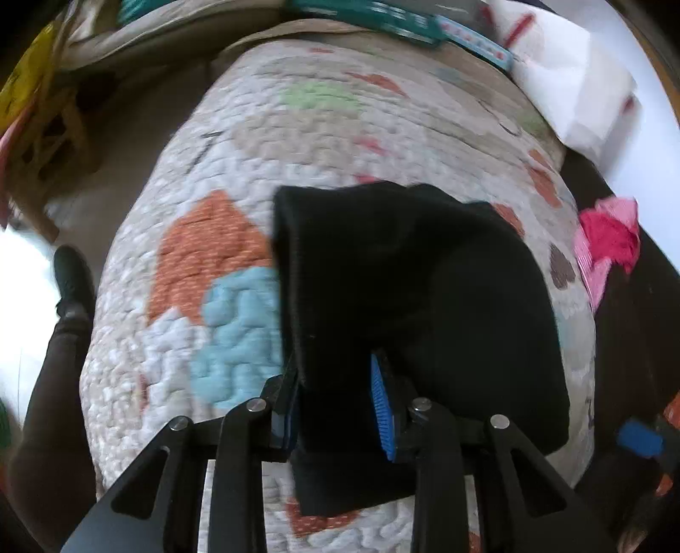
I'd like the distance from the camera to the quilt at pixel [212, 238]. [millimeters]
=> 155 millimeters.
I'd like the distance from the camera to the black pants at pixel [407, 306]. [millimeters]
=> 121 millimeters.
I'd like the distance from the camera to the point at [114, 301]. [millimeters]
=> 141 millimeters.
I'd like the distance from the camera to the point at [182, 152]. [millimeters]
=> 188 millimeters.
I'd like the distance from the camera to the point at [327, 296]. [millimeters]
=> 107 millimeters.
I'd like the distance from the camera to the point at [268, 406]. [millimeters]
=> 75 millimeters.
